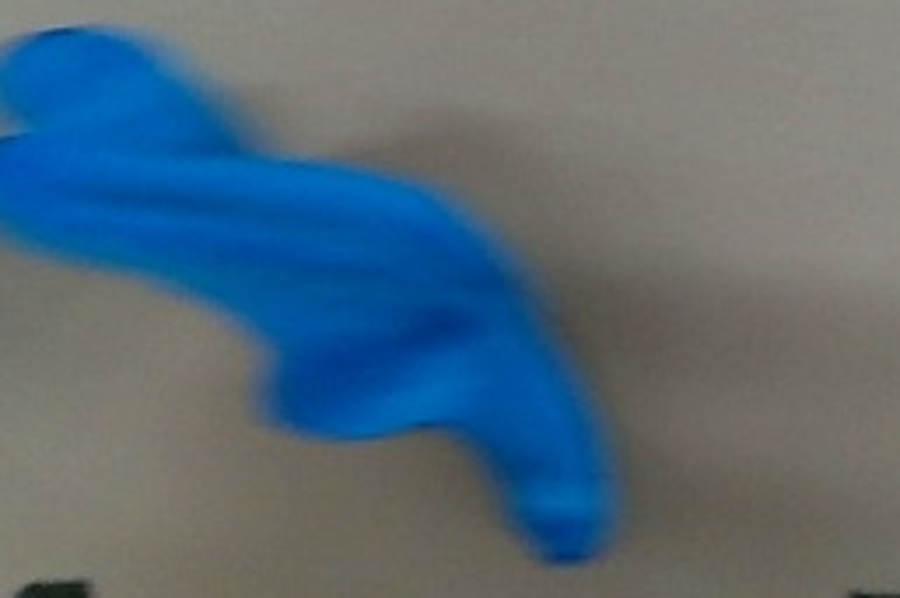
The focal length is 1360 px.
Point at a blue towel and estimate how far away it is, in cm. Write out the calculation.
Pixel: (393, 316)
Opposite edges: (18, 133), (599, 434)
Span in the image = √((599 − 18)² + (434 − 133)²) = 654 px
Real span ≈ 22.6 cm
Depth = focal length × real span / span in the image = 1360 × 22.6 / 654 = 47.0 cm
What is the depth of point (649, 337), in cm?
52.3
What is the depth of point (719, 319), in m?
0.52
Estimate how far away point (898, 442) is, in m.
0.50
